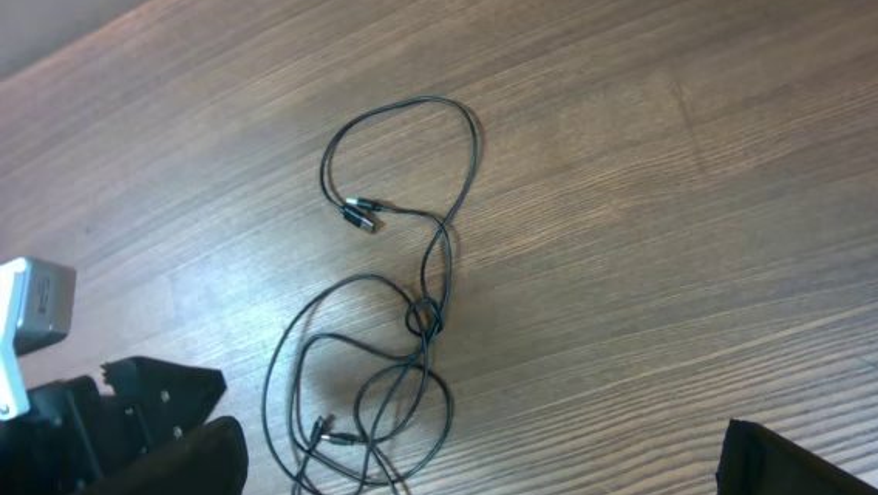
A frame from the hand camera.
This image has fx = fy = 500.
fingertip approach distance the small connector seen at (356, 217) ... 13.3 in
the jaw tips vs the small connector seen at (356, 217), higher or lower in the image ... Lower
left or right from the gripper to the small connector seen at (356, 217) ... Left
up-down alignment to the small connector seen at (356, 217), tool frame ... Down: 3.0 in
